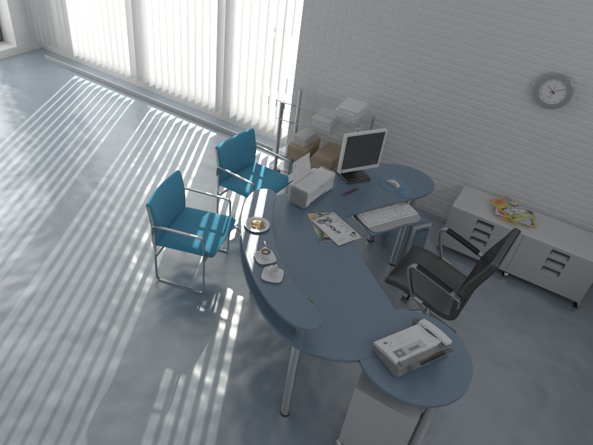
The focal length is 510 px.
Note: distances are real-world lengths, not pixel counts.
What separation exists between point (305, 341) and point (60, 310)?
1948 mm

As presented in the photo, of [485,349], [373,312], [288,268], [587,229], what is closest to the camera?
[373,312]

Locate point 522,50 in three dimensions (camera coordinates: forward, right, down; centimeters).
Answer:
(398, 175, -133)

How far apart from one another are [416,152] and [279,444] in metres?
2.95

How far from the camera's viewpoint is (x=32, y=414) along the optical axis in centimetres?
301

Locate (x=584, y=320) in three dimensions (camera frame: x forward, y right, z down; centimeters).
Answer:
(418, 234, 80)

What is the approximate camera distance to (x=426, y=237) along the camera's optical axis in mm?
4334

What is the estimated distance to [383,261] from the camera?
4.46m

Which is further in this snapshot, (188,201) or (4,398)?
(188,201)

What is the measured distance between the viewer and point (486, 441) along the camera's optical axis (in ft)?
10.6

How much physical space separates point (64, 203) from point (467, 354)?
11.8 feet

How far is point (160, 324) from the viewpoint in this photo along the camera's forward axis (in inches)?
143

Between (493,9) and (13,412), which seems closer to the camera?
(13,412)

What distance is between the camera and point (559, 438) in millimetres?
3295

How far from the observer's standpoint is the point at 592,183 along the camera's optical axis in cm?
419

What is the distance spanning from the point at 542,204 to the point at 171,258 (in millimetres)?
3211

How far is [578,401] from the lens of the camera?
3540 mm

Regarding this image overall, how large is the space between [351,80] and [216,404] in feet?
10.3

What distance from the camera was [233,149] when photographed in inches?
176

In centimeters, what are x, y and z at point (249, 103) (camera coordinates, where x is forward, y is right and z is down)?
(574, -52, -133)

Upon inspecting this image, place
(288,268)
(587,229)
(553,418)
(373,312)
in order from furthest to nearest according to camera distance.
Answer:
(587,229) > (553,418) > (288,268) > (373,312)

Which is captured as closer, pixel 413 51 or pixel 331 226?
pixel 331 226

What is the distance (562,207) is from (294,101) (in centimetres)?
254
